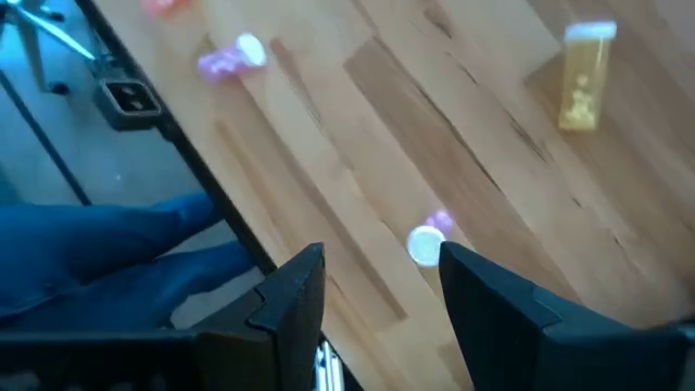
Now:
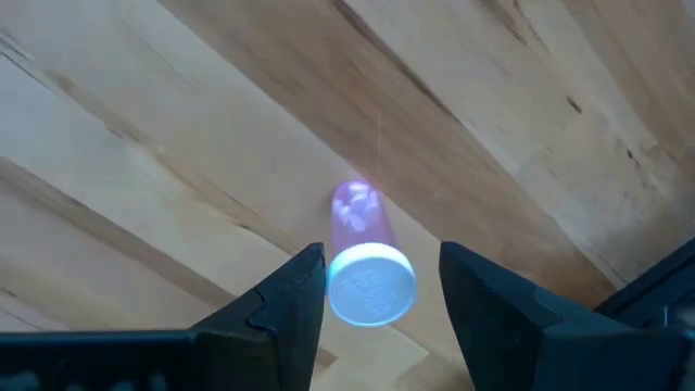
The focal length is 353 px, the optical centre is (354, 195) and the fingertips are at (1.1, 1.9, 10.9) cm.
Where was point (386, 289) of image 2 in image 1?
[432, 245]
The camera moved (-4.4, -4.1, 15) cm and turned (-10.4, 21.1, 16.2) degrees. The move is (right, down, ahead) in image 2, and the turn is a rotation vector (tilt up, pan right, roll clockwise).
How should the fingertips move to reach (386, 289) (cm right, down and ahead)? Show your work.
In image 1: (432, 245)
Lens distortion: small
Corrected for the turn = (432, 245) rotated by (10.4, -21.1, -16.2) degrees = (303, 176)
Shift in y = 176 − 289 = -113 px
Pixels from centre = 176 − 195 = -19 px
Depth = (focal length × move down − pixels from centre × move ahead) / shift = (353 × (-4.1) − (-19) × 15) / (-113) = (-1447.3 − (-285)) / (-113) = -1162.3 / (-113) = 10.3 cm
Right of the camera = (x − centre x) × depth / focal length = (386 − 354) × 10.3 / 353 = 0.9 cm
Down from the camera = (y − centre y) × depth / focal length = (289 − 195) × 10.3 / 353 = 2.7 cm
Offset = (right, down, depth) − fingertips = (0.9, 2.7, 10.3) − (1.1, 1.9, 10.9) = (-0.2, 0.8, -0.6) cm
Between the fingers? yes
